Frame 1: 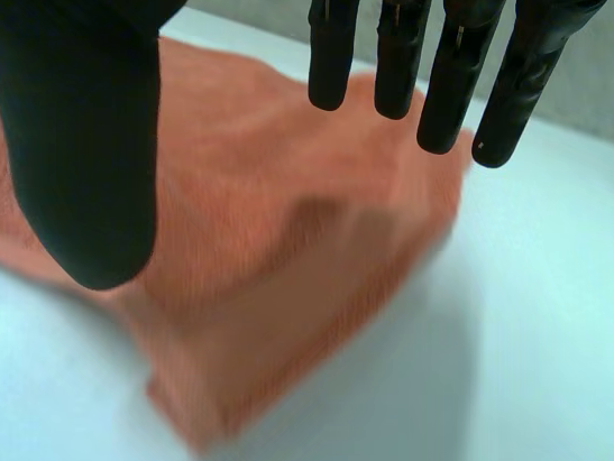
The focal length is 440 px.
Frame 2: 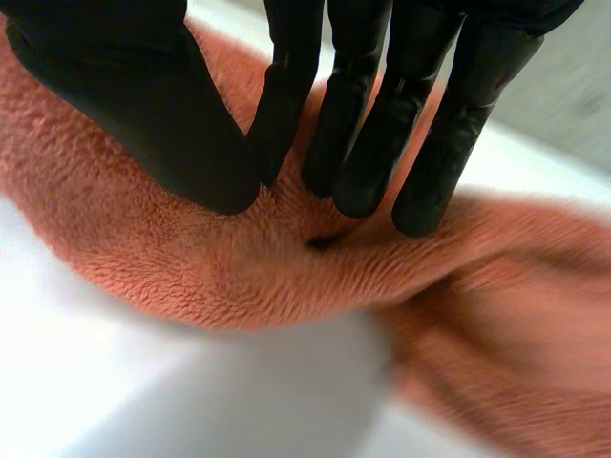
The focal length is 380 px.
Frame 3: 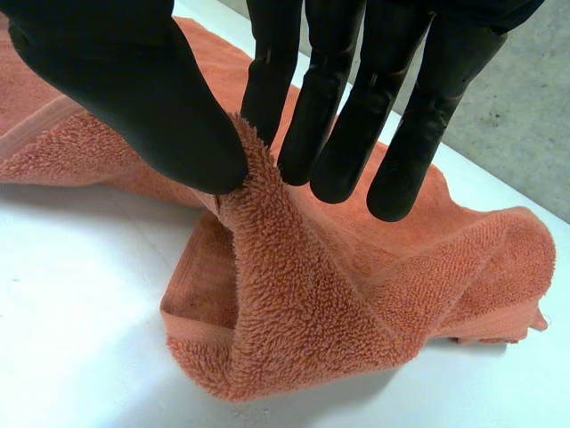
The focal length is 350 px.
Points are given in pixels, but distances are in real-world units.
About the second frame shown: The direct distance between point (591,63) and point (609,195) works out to 17.3 cm.
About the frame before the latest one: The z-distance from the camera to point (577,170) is 49.0 cm.
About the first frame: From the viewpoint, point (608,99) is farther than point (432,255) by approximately 29.5 cm.
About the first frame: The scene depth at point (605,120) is 56.6 cm.
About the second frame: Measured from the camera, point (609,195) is 44.9 cm away.
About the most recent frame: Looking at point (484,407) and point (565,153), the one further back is point (565,153).
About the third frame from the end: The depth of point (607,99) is 55.4 cm.
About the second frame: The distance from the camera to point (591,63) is 47.6 cm.
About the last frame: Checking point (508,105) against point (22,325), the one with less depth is point (22,325).
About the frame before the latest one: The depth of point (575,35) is 47.7 cm.
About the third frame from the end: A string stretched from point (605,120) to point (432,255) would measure 47.2 cm.
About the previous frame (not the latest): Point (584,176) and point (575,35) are 18.0 cm apart.
